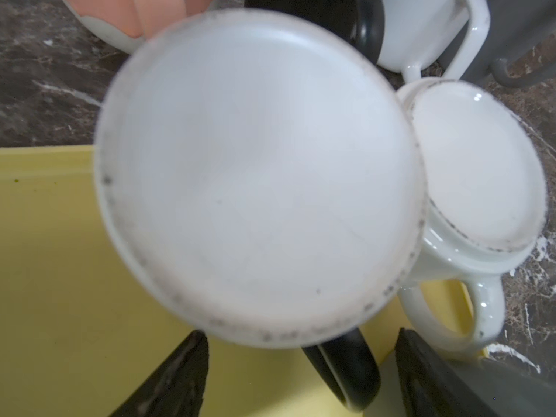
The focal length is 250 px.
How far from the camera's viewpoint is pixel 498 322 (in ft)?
0.30

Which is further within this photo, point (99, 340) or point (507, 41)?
point (507, 41)

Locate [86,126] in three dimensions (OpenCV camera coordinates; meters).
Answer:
(-0.106, -0.043, 0.149)

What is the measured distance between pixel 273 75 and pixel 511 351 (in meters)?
0.24

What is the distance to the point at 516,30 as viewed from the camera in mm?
178

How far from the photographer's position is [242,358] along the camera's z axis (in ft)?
0.43

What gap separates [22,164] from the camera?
13.2 cm

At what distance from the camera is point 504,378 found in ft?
0.30

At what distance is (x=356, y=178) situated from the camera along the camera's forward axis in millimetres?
53

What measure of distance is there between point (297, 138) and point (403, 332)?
0.254 ft

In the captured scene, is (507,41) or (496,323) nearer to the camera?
(496,323)

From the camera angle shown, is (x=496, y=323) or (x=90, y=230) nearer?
(x=496, y=323)

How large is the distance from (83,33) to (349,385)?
22.8cm

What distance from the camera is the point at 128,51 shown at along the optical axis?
0.16m

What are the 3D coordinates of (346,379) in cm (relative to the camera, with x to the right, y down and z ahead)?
(2.3, 5.3, 8.0)

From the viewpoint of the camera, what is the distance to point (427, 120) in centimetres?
9.0

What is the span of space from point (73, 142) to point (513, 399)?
0.749 ft

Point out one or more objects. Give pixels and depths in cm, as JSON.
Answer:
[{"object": "yellow tray", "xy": [28, 271], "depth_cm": 12.4}, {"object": "white mug", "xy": [258, 176], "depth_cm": 4.8}]
